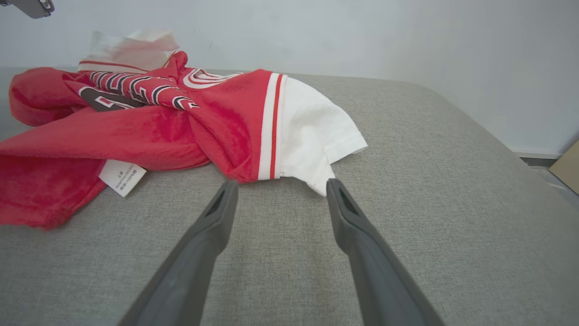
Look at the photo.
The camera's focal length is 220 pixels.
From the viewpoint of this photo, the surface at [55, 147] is 0.15 meters away.
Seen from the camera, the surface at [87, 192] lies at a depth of 0.17 meters.
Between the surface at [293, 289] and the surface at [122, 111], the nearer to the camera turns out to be the surface at [293, 289].
